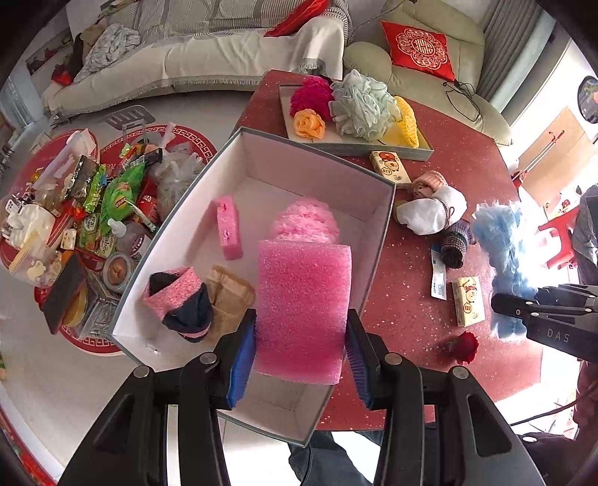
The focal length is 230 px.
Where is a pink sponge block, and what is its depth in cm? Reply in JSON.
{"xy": [304, 280], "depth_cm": 9.9}
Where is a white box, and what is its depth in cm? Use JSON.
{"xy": [266, 171], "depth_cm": 31.9}
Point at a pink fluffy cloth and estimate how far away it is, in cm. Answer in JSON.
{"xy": [314, 95], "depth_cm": 34.9}
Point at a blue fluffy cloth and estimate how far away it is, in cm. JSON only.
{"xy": [497, 227], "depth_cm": 14.9}
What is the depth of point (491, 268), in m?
0.337
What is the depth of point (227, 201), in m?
0.271
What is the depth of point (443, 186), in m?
0.306
